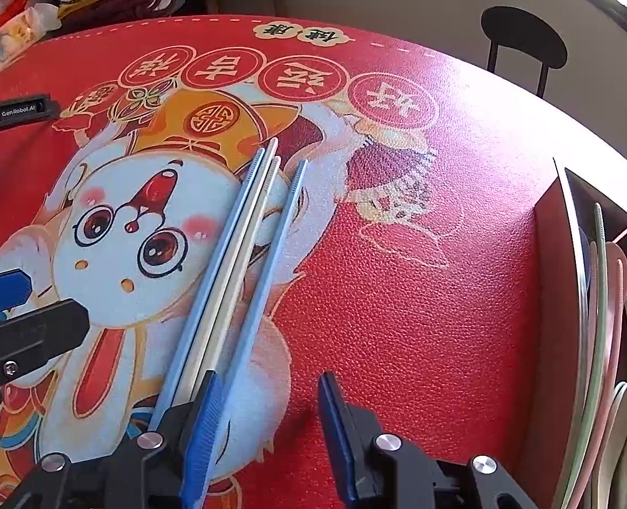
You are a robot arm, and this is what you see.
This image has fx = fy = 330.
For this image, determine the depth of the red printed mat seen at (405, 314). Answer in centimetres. 15.1 centimetres from the camera.
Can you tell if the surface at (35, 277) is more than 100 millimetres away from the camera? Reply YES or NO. YES
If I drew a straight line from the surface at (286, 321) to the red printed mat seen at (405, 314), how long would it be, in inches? I'd say 2.2 inches.
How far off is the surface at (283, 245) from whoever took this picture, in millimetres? Looks like 164 millimetres.
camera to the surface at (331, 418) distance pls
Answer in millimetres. Estimated at 94 millimetres.
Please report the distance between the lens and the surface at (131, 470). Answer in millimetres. About 55 millimetres from the camera.
